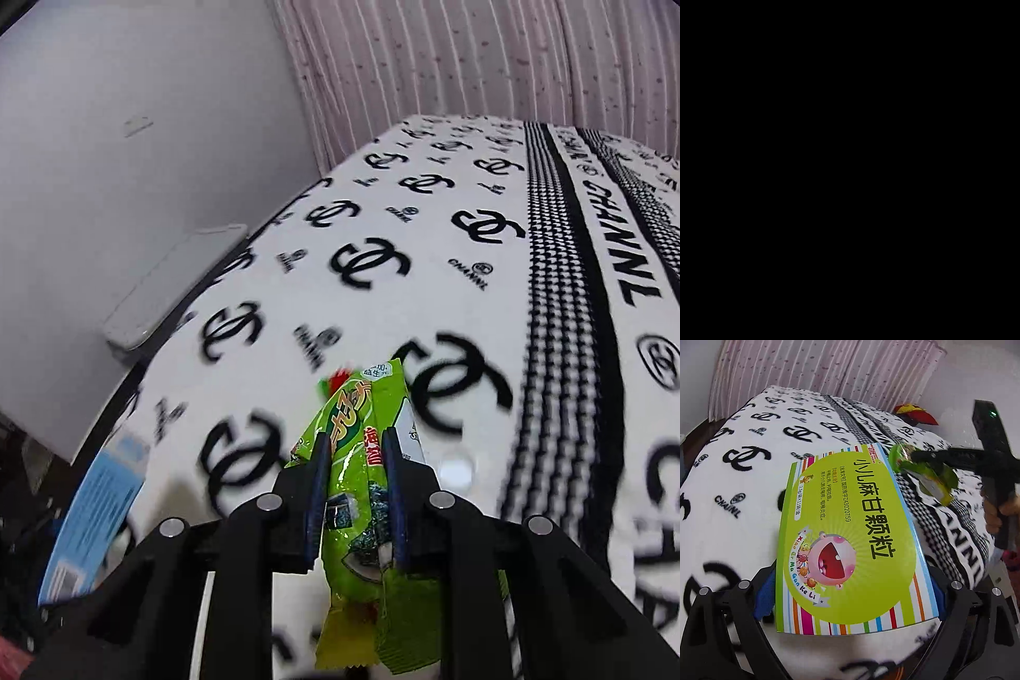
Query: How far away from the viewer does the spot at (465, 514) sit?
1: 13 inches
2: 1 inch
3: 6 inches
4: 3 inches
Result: 4
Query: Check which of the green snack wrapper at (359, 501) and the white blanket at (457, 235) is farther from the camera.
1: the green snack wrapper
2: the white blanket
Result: 2
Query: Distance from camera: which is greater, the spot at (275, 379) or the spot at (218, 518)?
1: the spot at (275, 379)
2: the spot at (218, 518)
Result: 1
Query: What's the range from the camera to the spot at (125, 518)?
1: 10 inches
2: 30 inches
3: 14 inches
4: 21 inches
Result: 1
